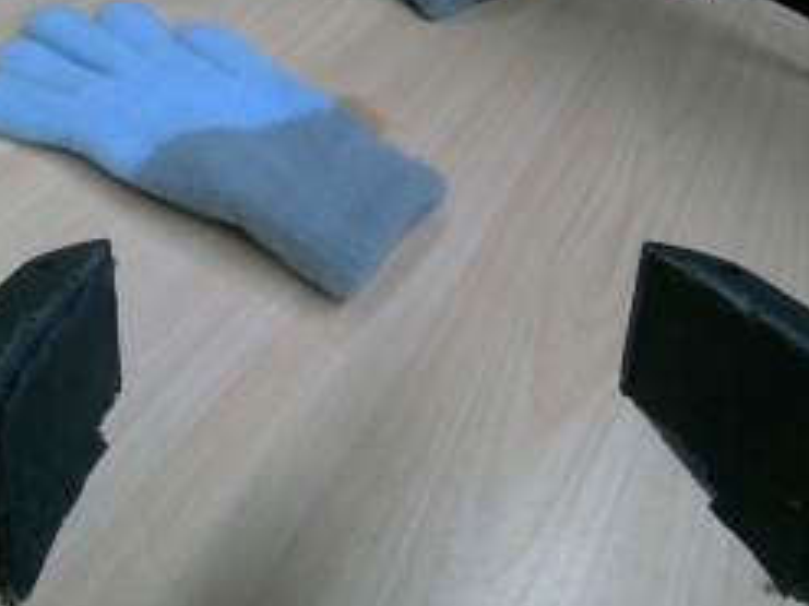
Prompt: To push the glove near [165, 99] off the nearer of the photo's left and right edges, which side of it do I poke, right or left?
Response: right

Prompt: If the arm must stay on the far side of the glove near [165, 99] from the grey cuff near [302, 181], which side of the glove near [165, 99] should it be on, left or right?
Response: left

